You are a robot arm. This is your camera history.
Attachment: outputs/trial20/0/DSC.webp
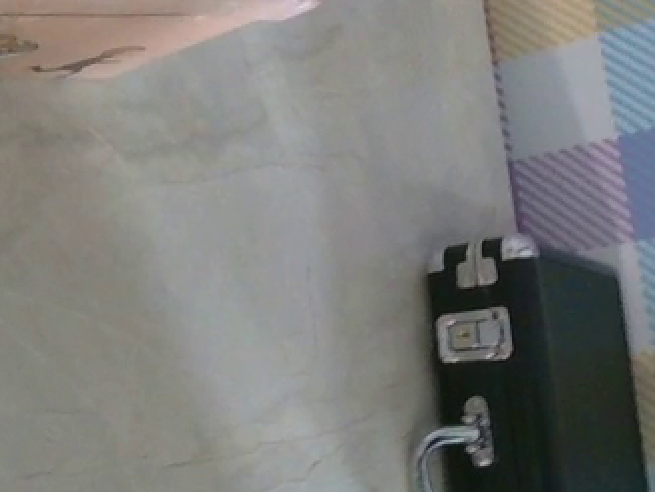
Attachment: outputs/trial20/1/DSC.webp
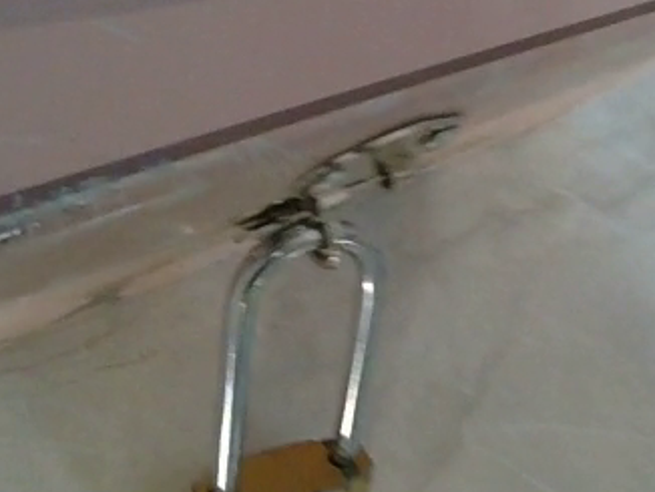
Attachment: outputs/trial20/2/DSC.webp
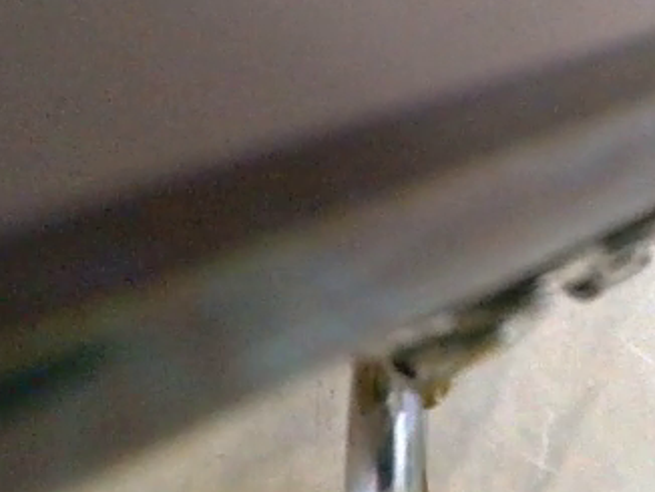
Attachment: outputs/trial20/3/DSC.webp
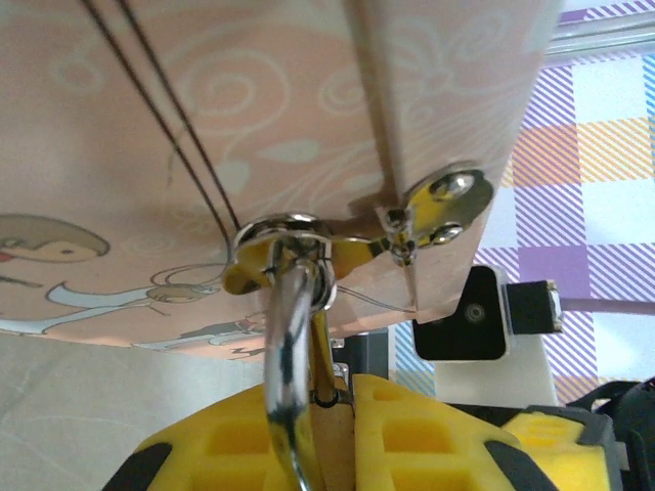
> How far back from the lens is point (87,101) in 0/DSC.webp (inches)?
10.3 inches.
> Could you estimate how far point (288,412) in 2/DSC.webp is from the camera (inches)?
About 4.0 inches.
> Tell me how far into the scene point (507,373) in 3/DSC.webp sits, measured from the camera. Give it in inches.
Looks like 7.2 inches.
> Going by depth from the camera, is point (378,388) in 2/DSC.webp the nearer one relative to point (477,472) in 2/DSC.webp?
Yes.
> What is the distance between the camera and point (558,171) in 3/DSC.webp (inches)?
Roughly 22.5 inches from the viewpoint.
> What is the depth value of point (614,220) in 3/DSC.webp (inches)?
It's roughly 21.5 inches from the lens.
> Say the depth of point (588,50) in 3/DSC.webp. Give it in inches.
Somewhere near 22.5 inches.
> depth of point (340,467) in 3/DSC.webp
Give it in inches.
Point (340,467) in 3/DSC.webp sits about 2.6 inches away.
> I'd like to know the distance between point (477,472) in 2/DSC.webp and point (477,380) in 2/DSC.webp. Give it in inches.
Approximately 0.5 inches.
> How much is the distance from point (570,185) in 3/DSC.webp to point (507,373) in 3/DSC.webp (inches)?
Best guess: 19.3 inches.
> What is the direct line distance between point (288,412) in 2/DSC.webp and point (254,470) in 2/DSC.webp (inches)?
0.3 inches
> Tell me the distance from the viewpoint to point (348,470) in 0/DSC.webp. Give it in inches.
The camera is 13.8 inches from point (348,470) in 0/DSC.webp.
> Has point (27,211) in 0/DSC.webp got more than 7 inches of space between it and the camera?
Yes.
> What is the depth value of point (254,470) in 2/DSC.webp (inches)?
3.9 inches from the camera.
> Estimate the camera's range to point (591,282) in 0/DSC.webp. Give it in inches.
It's roughly 19.8 inches from the lens.
